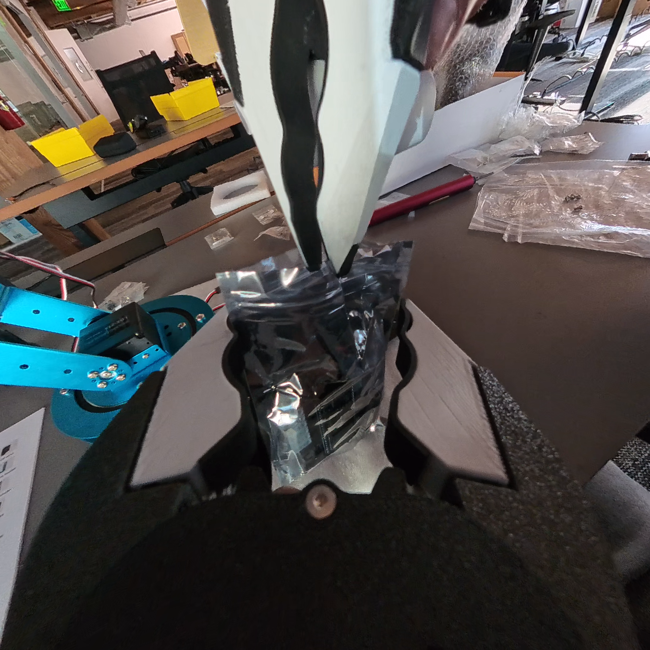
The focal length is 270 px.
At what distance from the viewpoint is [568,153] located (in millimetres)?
398

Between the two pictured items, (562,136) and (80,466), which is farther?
(562,136)

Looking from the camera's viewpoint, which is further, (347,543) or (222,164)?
(222,164)

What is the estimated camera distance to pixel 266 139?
0.10 meters

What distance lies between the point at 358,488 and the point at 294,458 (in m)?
0.06

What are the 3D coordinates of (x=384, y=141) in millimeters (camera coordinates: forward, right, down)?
(79, 17, -53)

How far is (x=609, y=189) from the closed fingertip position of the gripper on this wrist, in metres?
0.40

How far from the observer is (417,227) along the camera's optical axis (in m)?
0.36

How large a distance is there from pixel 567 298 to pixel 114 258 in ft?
2.23

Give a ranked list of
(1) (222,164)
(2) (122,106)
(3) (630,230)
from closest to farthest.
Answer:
1. (3) (630,230)
2. (2) (122,106)
3. (1) (222,164)

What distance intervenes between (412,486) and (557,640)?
3.6cm

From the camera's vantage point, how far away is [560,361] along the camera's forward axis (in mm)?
209

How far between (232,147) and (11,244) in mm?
3688

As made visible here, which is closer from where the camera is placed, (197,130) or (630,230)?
(630,230)

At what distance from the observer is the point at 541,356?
215 mm

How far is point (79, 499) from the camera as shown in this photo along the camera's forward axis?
55 millimetres

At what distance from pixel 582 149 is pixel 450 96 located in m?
0.22

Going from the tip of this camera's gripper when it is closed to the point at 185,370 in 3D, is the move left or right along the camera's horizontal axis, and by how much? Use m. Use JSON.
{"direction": "left", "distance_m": 0.044}

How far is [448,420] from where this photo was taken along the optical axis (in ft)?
0.23

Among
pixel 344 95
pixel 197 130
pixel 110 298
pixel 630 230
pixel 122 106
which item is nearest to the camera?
pixel 344 95

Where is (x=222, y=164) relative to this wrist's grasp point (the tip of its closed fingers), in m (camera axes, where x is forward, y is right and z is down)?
(3.153, -1.241, -1.929)

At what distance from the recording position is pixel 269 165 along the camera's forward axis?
0.10 m

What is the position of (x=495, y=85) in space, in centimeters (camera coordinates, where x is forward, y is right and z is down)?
(44.5, 27.8, -39.1)

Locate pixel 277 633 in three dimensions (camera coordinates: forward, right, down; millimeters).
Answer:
(38, -7, 43)

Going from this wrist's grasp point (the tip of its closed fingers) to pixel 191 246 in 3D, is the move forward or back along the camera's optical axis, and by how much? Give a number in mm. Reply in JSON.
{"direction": "forward", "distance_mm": 322}

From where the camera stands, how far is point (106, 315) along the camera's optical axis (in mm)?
198

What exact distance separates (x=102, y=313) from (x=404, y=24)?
0.759 feet
